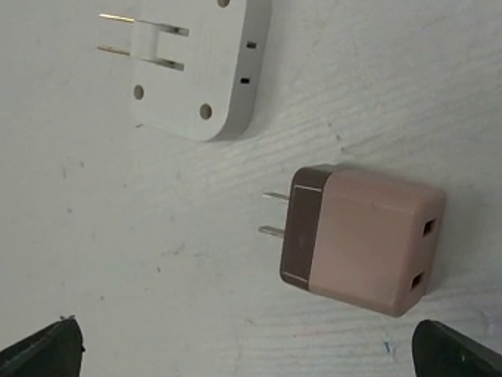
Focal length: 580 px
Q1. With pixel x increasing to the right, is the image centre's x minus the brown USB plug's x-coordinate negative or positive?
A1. negative

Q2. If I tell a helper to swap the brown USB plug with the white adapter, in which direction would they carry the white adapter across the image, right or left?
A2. right

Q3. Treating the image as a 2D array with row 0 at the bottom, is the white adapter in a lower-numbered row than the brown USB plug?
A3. no

